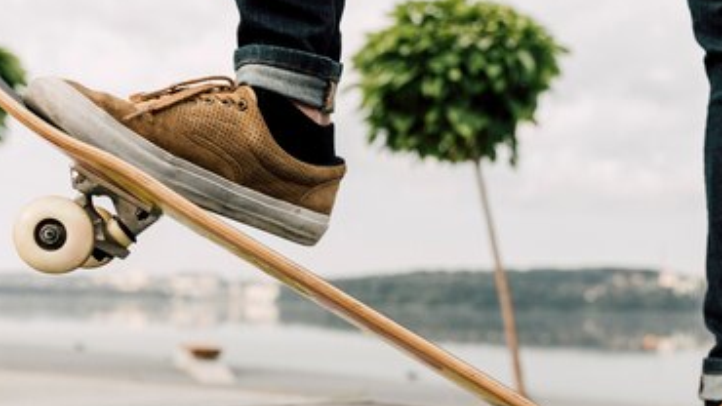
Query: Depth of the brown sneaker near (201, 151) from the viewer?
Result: The brown sneaker near (201, 151) sits 109.5cm from the camera.
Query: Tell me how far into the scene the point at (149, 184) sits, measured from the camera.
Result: From the lens, the point at (149, 184) is about 105.1cm away.
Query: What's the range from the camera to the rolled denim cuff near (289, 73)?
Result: The rolled denim cuff near (289, 73) sits 112.3cm from the camera.
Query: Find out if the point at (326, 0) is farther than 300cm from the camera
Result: no
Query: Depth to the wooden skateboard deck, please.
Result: From the viewpoint of this photo, the wooden skateboard deck is 107.0cm away.
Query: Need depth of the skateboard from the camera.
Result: Seen from the camera, the skateboard lies at a depth of 108.2cm.
